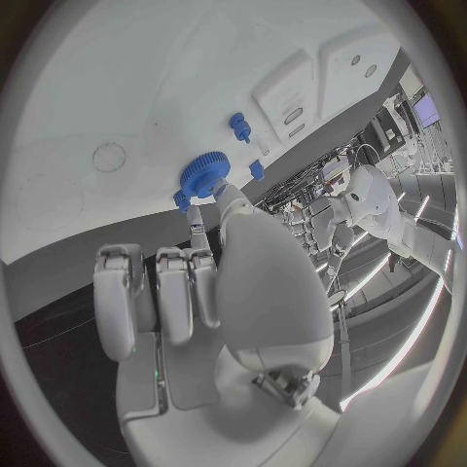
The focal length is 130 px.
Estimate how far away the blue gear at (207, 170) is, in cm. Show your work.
Real size ≈ 5.6 cm
Edge pixels: (185, 194), (224, 154)
Size in pixels = √((224 - 185)² + (194 - 154)²) = 56 px
Depth = focal length × real size / size in pixels = 130 × 5.6 / 56 = 13.0 cm
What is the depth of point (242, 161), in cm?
17.3
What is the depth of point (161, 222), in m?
0.214
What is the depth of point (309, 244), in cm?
24.5
